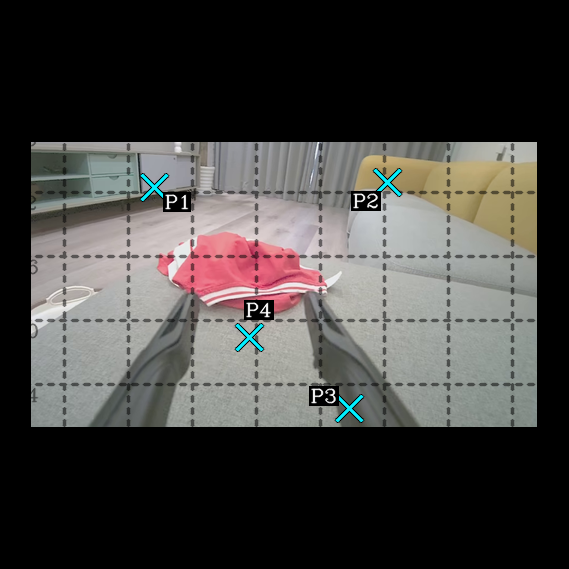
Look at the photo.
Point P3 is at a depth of 73 millimetres.
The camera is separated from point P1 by 2225 millimetres.
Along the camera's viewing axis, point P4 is 279 millimetres out.
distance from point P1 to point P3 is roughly 2611 millimetres
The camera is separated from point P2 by 2711 millimetres.
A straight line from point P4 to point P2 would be 2853 millimetres long.
